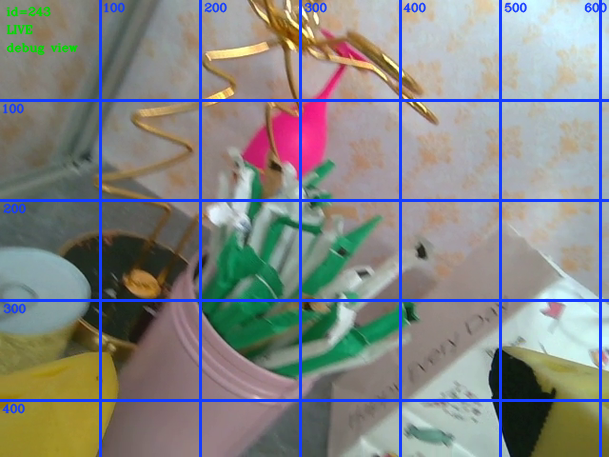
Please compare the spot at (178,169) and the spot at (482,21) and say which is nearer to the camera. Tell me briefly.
Looks like the spot at (482,21).
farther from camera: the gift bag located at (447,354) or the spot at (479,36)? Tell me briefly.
Looks like the spot at (479,36).
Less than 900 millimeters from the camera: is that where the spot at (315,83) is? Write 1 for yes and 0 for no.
1
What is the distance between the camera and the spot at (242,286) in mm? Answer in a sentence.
The depth is 171 millimeters.
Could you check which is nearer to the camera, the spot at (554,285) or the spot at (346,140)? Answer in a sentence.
The spot at (554,285) sits closer.
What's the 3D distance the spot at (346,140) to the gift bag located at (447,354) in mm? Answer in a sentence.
I'd say 333 millimeters.
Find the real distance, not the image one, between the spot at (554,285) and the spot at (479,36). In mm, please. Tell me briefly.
361 millimeters
